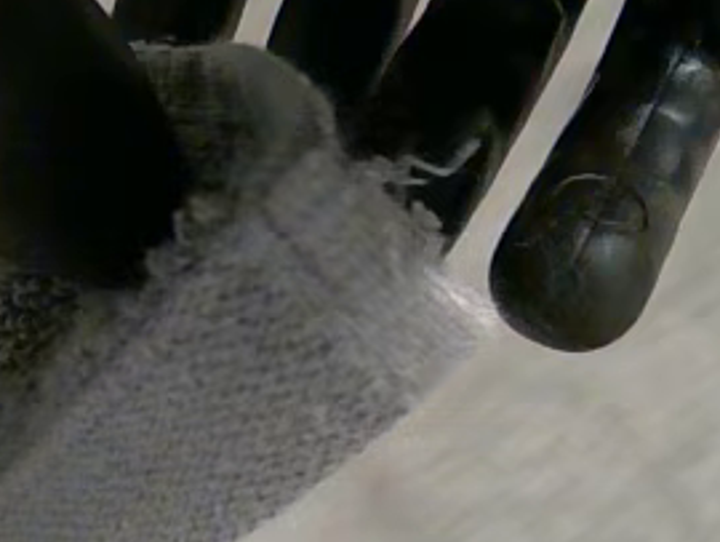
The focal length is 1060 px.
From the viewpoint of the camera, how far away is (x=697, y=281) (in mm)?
584

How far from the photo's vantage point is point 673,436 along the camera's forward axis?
0.590m

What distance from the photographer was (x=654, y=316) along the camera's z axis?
1.936ft

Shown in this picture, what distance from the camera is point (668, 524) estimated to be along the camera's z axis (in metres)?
0.593

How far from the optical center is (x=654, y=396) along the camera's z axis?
23.29 inches

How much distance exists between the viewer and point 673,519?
1.942ft

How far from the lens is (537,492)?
60.9 cm

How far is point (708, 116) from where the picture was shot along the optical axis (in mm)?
123

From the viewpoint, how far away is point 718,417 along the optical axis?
1.916 ft
